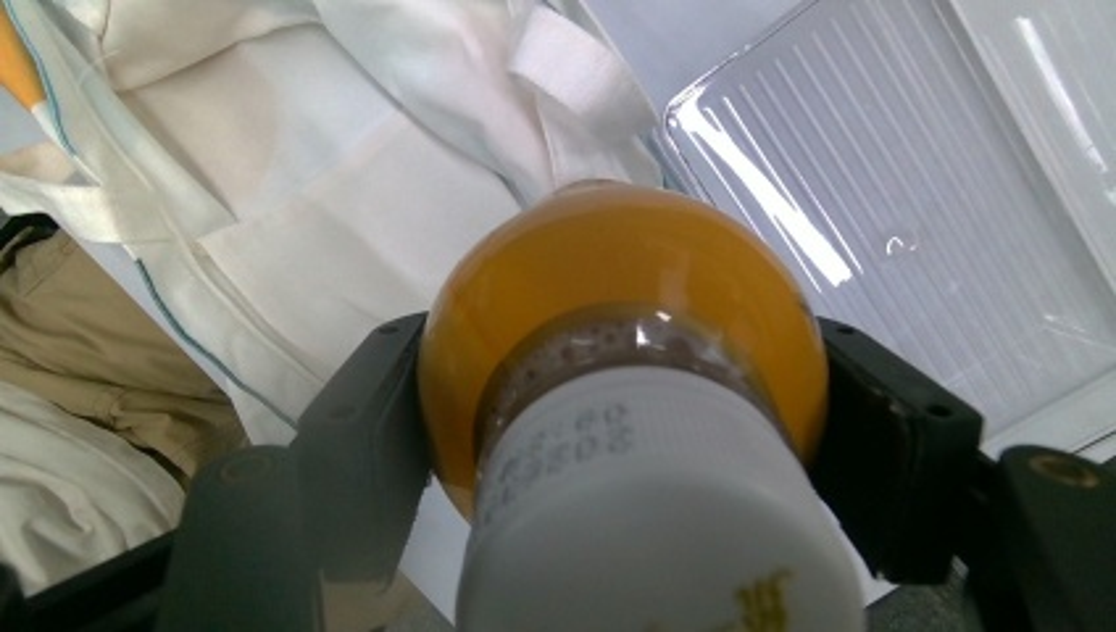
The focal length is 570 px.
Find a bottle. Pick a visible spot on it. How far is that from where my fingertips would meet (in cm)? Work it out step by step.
Where the fingertips would meet: pixel (602, 348), depth ≈ 11.2 cm
Bottle: pixel (622, 356), depth ≈ 6.7 cm
Ahead = object depth − fingertip depth = 6.7 − 11.2 = -4.5 cm
Right of the fingertips ≈ -0.1 cm
Down from the fingertips ≈ -0.2 cm
Total distance = √(ahead² + right² + down²) = √((-4.5)² + (-0.1)² + (-0.2)²) = 4.5 cm
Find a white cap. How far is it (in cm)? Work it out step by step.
Pixel: (654, 527)
Edges: (480, 499), (814, 499)
Span in the image = 814 − 480 = 334 px
Actual span ≈ 3.2 cm
Distance from the camera = focal length × actual span ÷ span in the image = 570 × 3.2 ÷ 334 = 5.5 cm
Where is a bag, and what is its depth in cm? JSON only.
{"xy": [301, 143], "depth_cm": 30.5}
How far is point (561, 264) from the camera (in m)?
0.075
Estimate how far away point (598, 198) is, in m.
0.080
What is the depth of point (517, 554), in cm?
5.2
